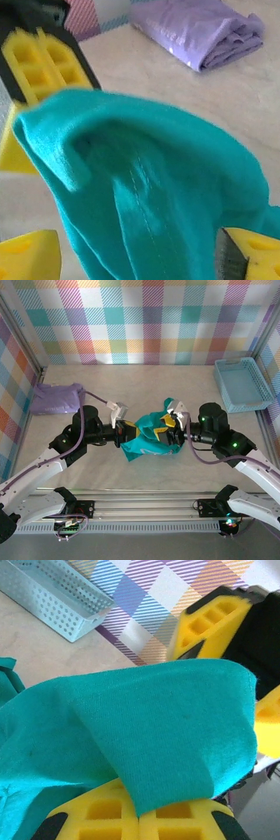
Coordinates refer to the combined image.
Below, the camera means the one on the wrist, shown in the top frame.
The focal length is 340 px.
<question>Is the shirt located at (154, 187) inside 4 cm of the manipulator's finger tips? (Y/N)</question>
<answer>Y</answer>
